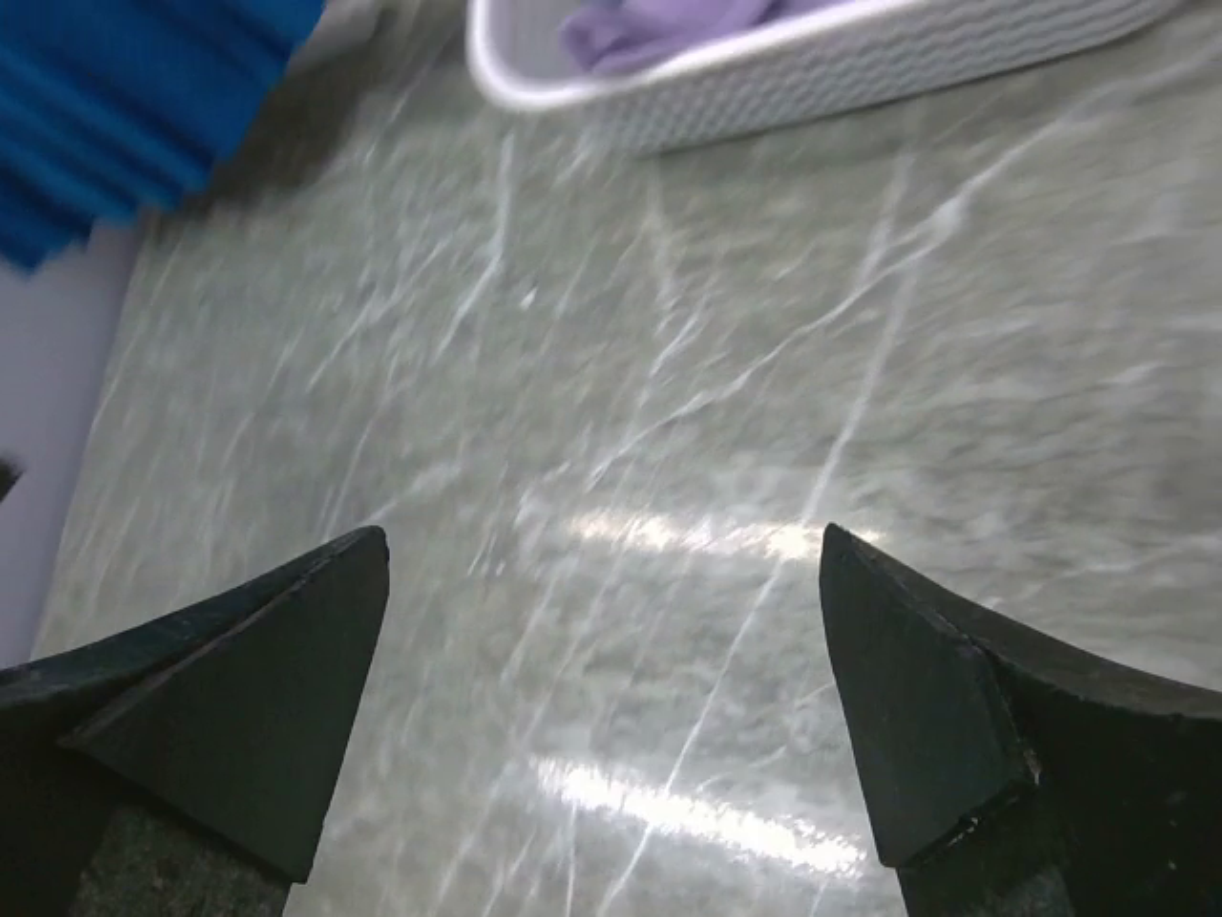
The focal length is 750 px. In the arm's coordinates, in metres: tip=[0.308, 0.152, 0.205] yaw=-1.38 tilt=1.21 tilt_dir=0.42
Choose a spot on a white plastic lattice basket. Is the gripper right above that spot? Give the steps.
White plastic lattice basket: at (860, 52)
Going straight down, the gripper lands at: (863, 607)
Error right in the image: about 0.031 m
Error up in the image: about 0.221 m
Image right, in the arm's axes = (cos(yaw), sin(yaw)) = (cos(-1.38), sin(-1.38)) = (0.190, -0.982)
Image up, in the arm's axes = (-sin(yaw), cos(yaw)) = (0.982, 0.190)
Move = error right * image right + error up * image up = 0.031 * (0.190, -0.982) + 0.221 * (0.982, 0.190) = (0.223, 0.012) m
Goal = tip + move = (0.308, 0.152) + (0.223, 0.012) = (0.531, 0.164) m
Length of the move = sqrt(0.223^2 + 0.012^2) = 0.223 m
Lined up (within 0.02 m)? 0.223 >= 0.02, so no
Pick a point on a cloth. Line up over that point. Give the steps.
Cloth: at (608, 37)
Going straight down, the gripper lands at: (863, 607)
Error right in the image: about -0.061 m
Error up in the image: about 0.235 m
Image right, in the arm's axes = (cos(yaw), sin(yaw)) = (cos(-1.38), sin(-1.38)) = (0.190, -0.982)
Image up, in the arm's axes = (-sin(yaw), cos(yaw)) = (0.982, 0.190)
Move = error right * image right + error up * image up = -0.061 * (0.190, -0.982) + 0.235 * (0.982, 0.190) = (0.219, 0.105) m
Goal = tip + move = (0.308, 0.152) + (0.219, 0.105) = (0.527, 0.257) m
Length of the move = sqrt(0.219^2 + 0.105^2) = 0.243 m
Lined up before moving (within 0.02 m)? 0.243 >= 0.02, so no
